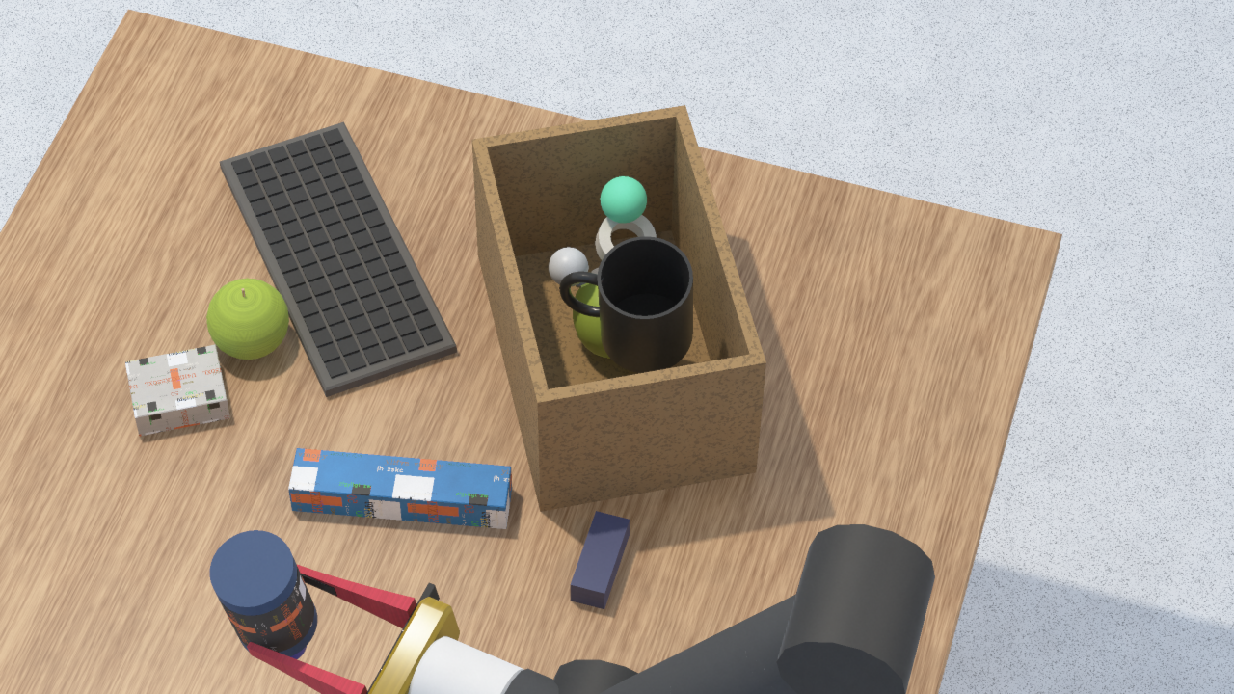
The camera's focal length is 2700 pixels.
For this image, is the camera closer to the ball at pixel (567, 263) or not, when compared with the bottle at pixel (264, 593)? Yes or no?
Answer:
No.
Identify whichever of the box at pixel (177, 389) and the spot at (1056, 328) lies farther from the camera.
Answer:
spot at (1056, 328)
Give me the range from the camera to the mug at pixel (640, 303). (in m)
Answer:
2.46
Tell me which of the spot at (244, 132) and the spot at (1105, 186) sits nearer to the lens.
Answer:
spot at (244, 132)
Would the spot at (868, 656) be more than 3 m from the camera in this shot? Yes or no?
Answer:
No.
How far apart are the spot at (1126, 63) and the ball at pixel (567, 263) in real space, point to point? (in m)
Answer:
1.41
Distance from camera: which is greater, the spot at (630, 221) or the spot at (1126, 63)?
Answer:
spot at (1126, 63)
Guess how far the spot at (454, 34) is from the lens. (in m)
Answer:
3.63
